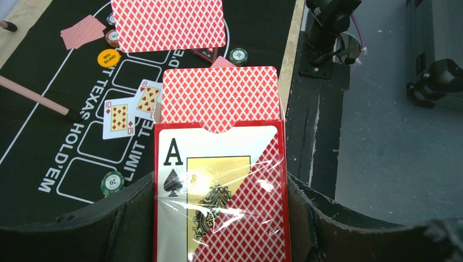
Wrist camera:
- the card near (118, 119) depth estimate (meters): 0.474
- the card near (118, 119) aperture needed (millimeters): 62
